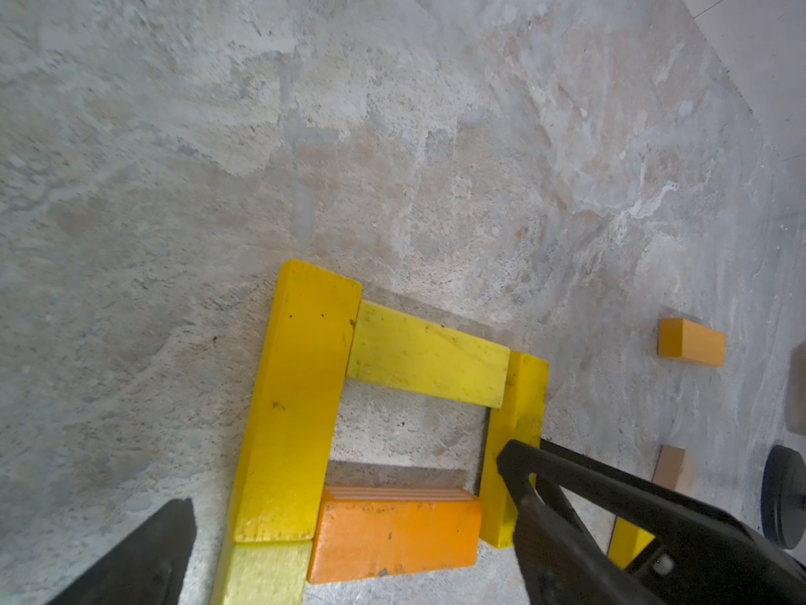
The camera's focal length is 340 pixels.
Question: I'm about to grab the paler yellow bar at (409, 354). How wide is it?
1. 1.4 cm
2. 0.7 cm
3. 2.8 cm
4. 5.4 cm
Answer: 3

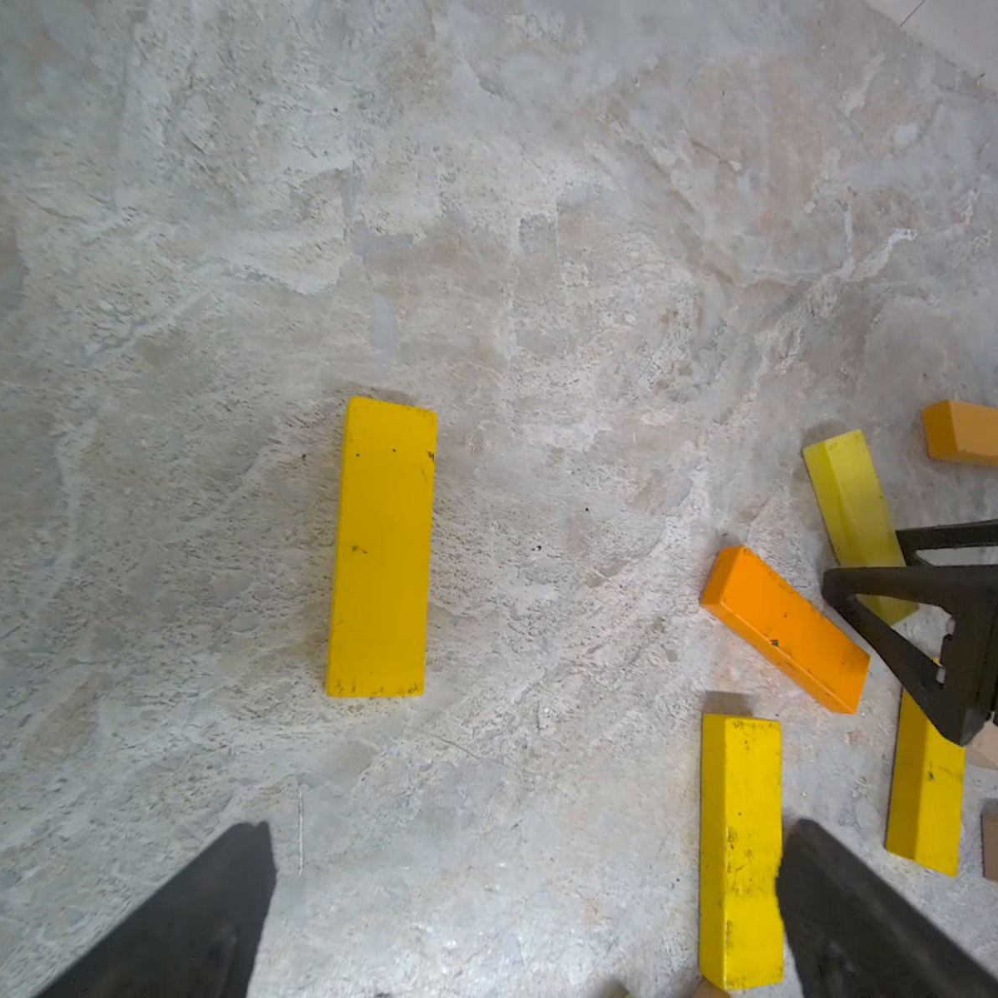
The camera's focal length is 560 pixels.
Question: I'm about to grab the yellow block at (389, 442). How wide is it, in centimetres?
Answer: 2.8 cm

